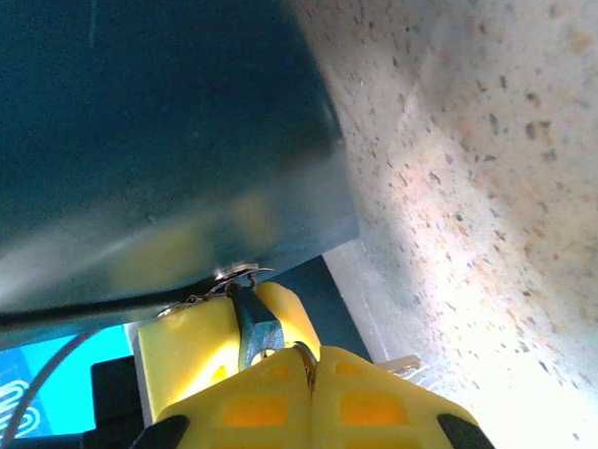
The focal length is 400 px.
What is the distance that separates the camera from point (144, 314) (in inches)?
4.44

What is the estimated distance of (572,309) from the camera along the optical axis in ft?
0.207

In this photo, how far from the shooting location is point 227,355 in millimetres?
110

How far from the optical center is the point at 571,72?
0.044 m

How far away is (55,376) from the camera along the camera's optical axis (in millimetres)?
761

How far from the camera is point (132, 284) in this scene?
8.9 cm

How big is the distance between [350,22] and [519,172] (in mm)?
61

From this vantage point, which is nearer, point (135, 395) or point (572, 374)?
point (572, 374)

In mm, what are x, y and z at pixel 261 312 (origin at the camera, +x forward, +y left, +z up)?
(111, 10, -24)

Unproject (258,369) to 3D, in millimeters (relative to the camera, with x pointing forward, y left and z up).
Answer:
(80, 8, -29)

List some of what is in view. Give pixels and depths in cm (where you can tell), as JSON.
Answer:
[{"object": "key", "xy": [255, 331], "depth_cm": 10.7}, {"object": "smooth yellow block", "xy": [192, 346], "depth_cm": 11.4}, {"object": "small silver ring", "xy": [235, 274]}]

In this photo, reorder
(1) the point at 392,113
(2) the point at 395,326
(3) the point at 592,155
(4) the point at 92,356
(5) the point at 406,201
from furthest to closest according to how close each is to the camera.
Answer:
(4) the point at 92,356, (2) the point at 395,326, (5) the point at 406,201, (1) the point at 392,113, (3) the point at 592,155

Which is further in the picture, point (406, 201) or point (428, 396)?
point (406, 201)

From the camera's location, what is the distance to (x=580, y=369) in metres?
0.069

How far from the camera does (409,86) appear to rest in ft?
0.272

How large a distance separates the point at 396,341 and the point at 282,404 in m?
0.238

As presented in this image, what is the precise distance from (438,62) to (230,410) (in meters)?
0.070

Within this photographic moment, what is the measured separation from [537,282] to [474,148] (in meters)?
0.026
